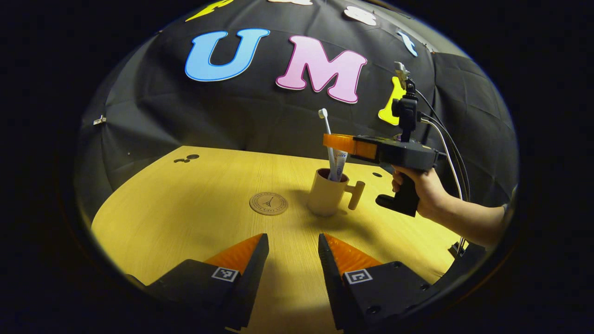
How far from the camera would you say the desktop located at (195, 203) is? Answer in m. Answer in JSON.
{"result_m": 0.270}
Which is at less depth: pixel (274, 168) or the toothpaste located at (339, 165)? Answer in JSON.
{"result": "toothpaste located at (339, 165)"}
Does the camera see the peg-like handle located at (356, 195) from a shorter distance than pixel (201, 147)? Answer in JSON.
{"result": true}
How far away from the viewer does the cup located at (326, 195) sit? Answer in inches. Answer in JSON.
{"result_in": 12.1}
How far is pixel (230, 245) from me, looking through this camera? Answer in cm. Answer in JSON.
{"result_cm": 20.2}
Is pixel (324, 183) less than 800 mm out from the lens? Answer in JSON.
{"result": true}
